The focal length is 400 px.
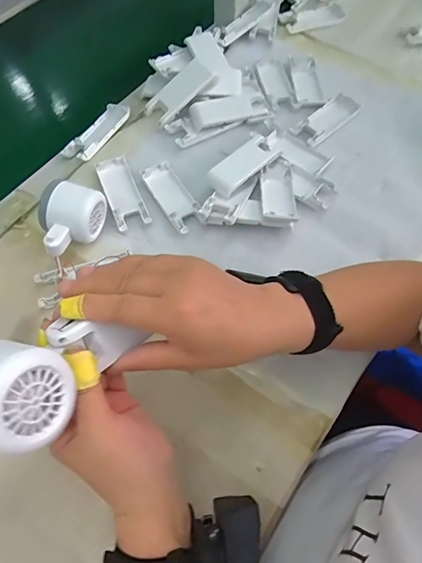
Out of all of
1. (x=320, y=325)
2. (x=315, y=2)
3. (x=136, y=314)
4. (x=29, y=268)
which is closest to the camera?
(x=136, y=314)

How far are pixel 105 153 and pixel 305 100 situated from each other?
0.896 feet

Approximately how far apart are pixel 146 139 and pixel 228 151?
0.106m

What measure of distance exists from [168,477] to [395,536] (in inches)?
5.92

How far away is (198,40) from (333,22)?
0.212m

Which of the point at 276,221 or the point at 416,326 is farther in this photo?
the point at 276,221

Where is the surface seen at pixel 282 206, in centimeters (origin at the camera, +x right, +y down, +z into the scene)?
(7.9, -8.3, 45.1)

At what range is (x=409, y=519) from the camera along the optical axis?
255 millimetres

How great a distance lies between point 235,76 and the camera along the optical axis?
21.41 inches

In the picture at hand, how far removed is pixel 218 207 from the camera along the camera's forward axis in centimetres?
44.9

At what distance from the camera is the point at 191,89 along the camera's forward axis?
1.743 feet

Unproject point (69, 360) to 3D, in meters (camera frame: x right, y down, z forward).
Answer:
(-0.086, 0.048, 0.245)

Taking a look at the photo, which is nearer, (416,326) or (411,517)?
(411,517)

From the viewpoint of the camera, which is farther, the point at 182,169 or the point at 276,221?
the point at 182,169

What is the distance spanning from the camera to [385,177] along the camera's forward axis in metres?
0.497

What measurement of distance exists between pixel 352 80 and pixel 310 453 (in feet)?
1.600

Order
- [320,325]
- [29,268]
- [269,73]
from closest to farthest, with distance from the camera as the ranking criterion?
[320,325] < [29,268] < [269,73]

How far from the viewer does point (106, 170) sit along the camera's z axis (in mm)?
492

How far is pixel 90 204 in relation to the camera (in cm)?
42.5

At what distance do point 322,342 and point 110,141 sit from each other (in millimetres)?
387

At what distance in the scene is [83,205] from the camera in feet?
1.380

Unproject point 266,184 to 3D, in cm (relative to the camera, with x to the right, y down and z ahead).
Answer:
(6.5, -11.5, 47.9)

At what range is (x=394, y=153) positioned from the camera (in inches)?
20.56
